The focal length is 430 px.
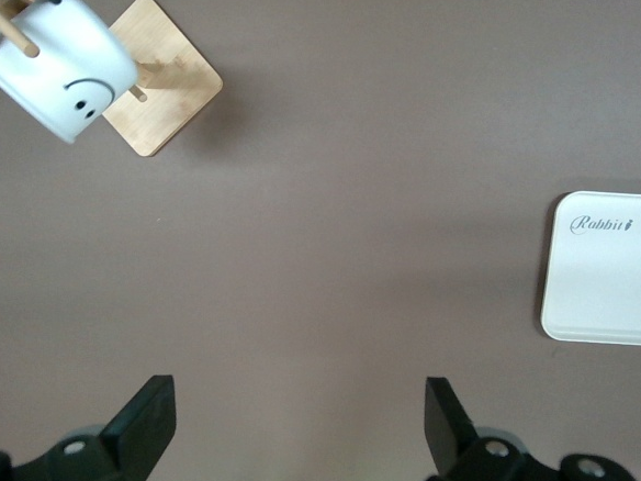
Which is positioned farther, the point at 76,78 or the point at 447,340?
the point at 447,340

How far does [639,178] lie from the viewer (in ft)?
1.943

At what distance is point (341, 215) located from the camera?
0.619 m

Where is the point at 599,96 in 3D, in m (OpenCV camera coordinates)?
(0.388, -0.201, 0.578)

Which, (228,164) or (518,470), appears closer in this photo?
(518,470)

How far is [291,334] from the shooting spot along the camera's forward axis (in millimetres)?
649

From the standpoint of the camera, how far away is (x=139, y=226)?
634mm

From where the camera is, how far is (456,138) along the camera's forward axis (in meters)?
0.595

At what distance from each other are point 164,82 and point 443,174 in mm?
414

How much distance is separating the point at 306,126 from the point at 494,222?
0.303m

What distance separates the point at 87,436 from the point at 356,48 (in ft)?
1.902

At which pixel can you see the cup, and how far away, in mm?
(59, 69), 323 mm

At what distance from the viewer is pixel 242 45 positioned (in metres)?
0.590

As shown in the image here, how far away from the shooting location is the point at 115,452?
0.373ft

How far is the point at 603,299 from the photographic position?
0.617m

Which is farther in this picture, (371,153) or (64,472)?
(371,153)

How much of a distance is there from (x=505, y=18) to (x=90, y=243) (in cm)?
67.5

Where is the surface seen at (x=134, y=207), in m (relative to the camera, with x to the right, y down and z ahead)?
(-0.275, -0.050, 0.630)
